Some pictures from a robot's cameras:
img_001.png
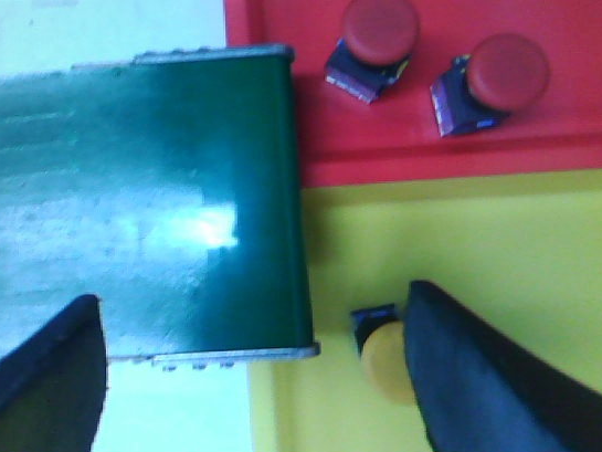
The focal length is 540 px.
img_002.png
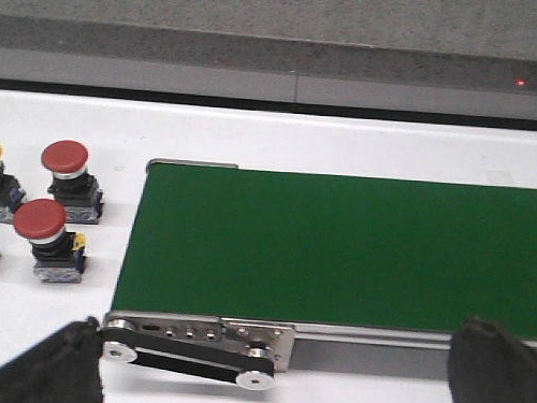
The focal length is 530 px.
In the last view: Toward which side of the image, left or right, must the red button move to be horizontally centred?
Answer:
right
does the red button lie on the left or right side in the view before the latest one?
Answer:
right
